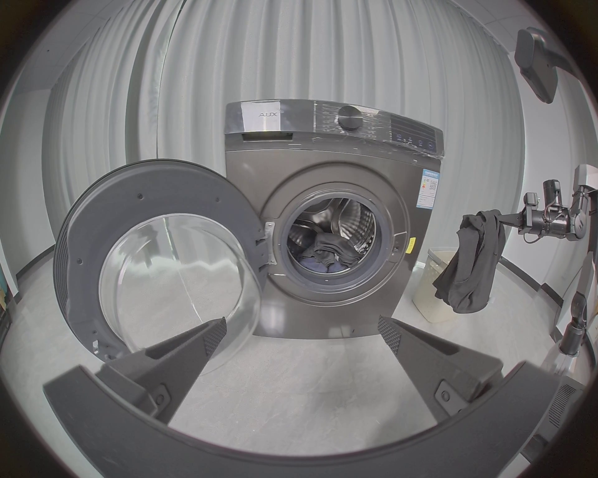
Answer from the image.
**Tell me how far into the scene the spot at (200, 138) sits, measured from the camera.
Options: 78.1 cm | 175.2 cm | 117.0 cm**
78.1 cm

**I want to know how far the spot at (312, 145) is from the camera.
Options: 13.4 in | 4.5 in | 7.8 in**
13.4 in

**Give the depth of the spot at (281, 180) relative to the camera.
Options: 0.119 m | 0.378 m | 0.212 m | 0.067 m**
0.378 m

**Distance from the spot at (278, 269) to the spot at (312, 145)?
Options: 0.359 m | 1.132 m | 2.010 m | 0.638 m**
0.359 m

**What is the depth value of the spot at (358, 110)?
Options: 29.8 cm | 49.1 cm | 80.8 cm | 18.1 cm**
29.8 cm

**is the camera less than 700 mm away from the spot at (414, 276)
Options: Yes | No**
No

